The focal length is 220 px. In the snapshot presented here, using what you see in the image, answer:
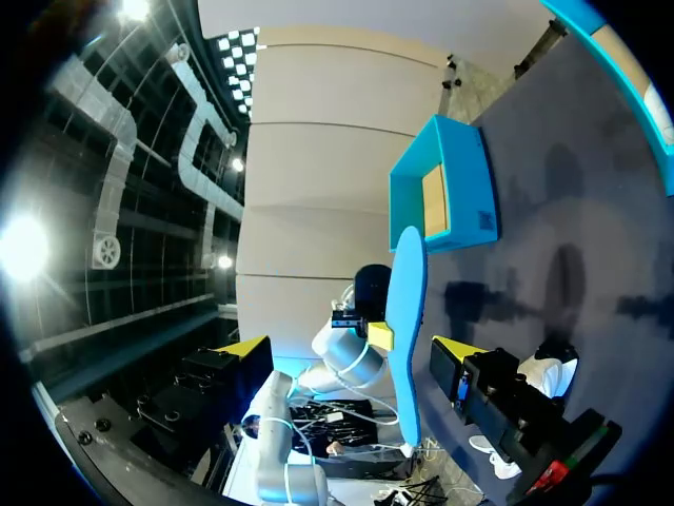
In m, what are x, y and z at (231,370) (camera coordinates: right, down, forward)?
(-0.047, 0.044, 0.070)

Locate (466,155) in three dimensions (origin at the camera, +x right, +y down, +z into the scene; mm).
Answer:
(261, -237, 420)

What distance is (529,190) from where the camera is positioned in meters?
0.316

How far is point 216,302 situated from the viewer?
5.140 meters

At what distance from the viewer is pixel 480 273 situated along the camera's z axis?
0.477 m

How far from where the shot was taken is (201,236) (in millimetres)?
4519

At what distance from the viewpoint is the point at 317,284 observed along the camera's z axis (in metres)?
1.921

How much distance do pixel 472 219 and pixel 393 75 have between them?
1940 millimetres

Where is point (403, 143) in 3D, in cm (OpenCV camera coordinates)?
(50.7, -112.4, 191.7)

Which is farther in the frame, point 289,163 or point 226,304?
point 226,304

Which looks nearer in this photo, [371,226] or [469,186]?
[469,186]

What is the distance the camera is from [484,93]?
3.762ft

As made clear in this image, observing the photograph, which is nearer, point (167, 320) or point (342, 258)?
point (342, 258)

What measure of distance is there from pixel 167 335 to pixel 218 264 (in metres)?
2.467

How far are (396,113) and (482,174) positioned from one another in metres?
1.788

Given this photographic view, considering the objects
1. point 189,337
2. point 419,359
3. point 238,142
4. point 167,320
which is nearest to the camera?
point 419,359

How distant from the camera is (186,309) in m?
4.147

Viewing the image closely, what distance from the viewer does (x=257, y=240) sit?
1.872m

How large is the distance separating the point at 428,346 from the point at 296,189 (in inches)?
67.44

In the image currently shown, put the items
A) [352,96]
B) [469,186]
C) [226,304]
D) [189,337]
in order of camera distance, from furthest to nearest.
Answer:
[226,304] > [189,337] > [352,96] > [469,186]

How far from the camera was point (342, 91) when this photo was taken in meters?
1.562

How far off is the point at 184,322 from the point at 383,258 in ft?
15.797

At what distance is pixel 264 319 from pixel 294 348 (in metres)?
0.392
